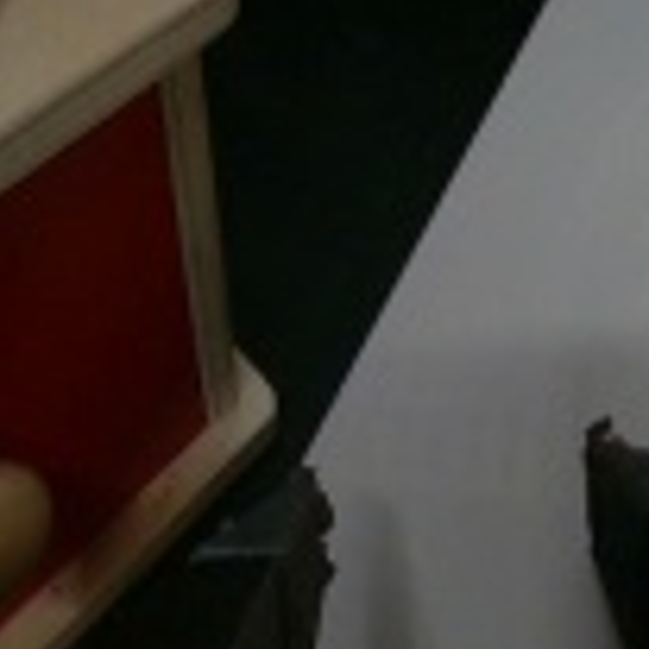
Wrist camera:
The spot at pixel (x=148, y=122) sits 20 centimetres from the camera.
The 3D distance between the spot at pixel (x=148, y=122) and the spot at pixel (x=173, y=406) comes to 6 centimetres.
The distance from the spot at pixel (x=97, y=274) to the spot at pixel (x=85, y=513) is 5 centimetres.
Along the camera's viewing axis, the spot at pixel (x=85, y=513) is 23 centimetres out.
The straight-line distance between the spot at pixel (x=160, y=154) and the spot at pixel (x=217, y=393) is 6 centimetres.
